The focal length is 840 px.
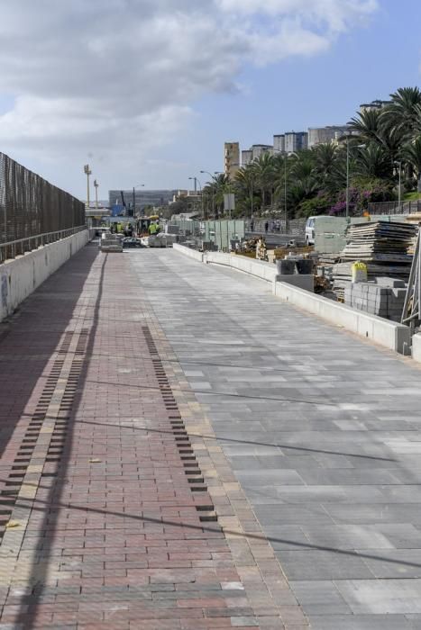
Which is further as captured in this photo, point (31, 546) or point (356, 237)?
point (356, 237)

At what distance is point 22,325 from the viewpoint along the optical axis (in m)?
15.9

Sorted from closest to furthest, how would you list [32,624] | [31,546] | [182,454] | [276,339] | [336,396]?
1. [32,624]
2. [31,546]
3. [182,454]
4. [336,396]
5. [276,339]

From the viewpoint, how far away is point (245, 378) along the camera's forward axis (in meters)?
10.9

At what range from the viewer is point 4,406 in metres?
9.12

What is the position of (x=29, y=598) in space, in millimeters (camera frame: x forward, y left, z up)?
(4629, 995, -1558)

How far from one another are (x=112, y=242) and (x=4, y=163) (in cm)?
3207

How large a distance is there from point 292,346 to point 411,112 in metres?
59.3

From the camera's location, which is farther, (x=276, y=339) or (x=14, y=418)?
(x=276, y=339)

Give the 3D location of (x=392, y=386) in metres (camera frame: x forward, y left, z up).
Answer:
(10.35, -2.24, -0.88)

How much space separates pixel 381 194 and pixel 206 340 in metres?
62.4

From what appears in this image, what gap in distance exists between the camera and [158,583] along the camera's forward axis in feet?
15.8

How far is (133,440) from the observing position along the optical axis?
789cm

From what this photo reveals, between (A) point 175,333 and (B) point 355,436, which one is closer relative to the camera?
(B) point 355,436

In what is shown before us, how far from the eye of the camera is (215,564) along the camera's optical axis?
5.09 metres

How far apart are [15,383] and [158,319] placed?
22.5 ft

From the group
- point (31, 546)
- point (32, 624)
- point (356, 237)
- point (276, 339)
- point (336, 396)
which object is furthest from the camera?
point (356, 237)

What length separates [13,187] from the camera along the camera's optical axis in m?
22.4

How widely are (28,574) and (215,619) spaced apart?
120 centimetres

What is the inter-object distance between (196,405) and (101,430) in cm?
146

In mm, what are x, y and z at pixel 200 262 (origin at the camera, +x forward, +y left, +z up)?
(40906, 481, 2560)

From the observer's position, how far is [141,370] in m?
11.4

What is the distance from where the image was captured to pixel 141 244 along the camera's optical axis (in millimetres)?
70438
